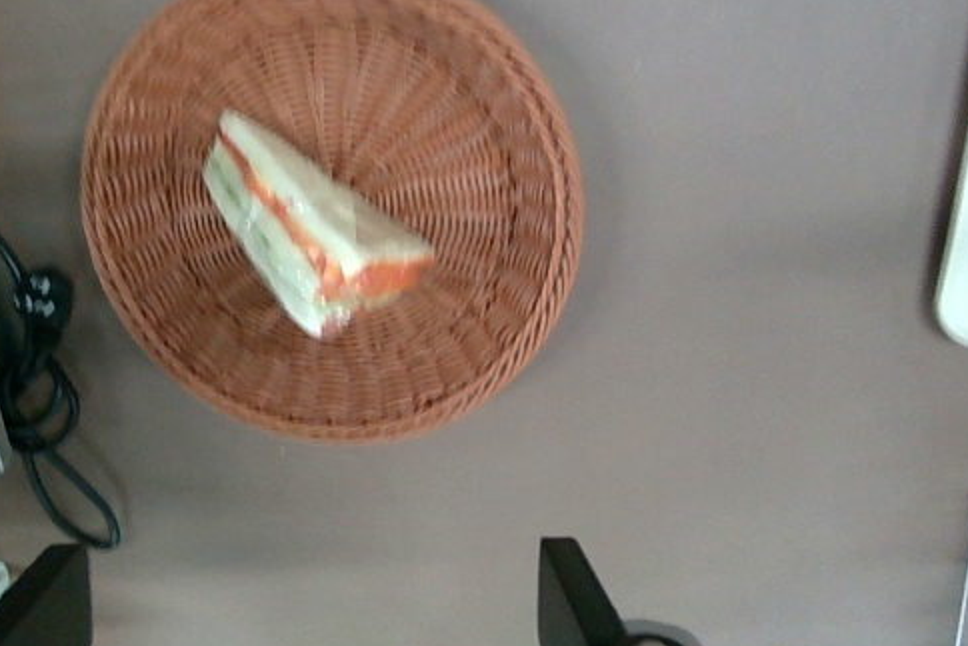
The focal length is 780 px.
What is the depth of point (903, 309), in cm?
49.7
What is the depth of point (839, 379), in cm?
51.3
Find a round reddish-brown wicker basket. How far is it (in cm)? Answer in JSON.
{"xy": [461, 77], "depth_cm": 44.4}
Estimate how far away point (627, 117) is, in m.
0.475
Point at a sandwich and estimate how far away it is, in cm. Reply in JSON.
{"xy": [313, 225], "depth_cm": 43.2}
